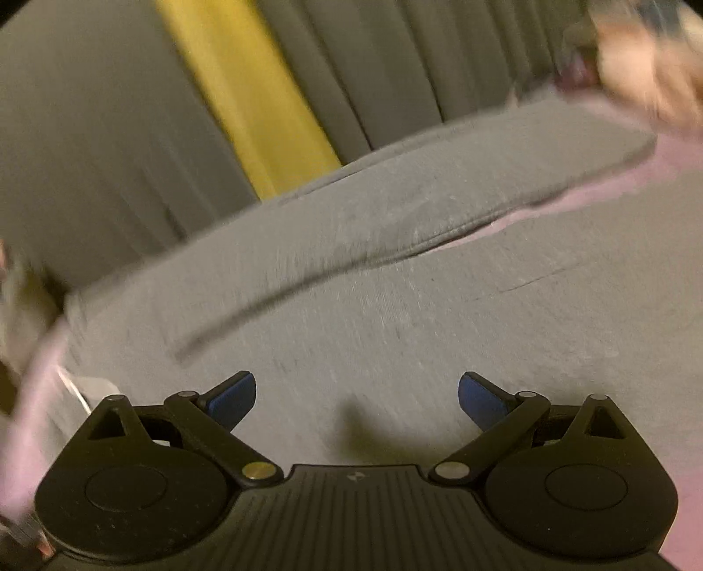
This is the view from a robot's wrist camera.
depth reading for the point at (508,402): 0.093 meters
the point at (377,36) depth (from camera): 0.738 meters
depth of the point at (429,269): 0.253 meters
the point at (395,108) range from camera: 0.910 meters
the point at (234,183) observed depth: 1.003 meters
